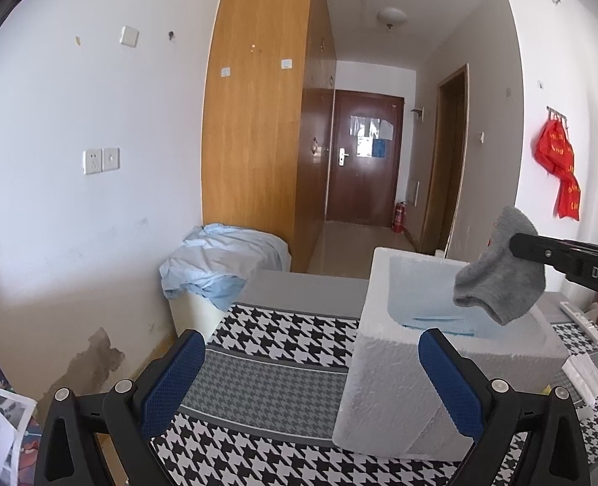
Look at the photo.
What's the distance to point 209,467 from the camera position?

about 0.17 m

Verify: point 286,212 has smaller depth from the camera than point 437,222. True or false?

true

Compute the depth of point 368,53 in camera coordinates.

about 2.75 m

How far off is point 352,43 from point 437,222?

about 2.49 m

